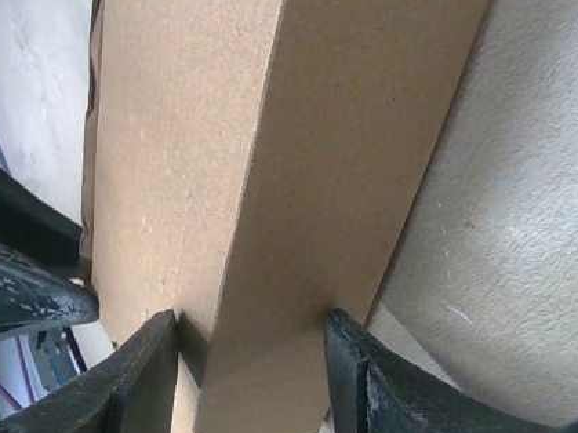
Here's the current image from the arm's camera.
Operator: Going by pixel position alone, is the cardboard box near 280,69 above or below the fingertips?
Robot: above
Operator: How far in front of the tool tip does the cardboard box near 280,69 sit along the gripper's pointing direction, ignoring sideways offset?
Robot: 0.007 metres
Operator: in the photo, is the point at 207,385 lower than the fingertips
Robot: yes
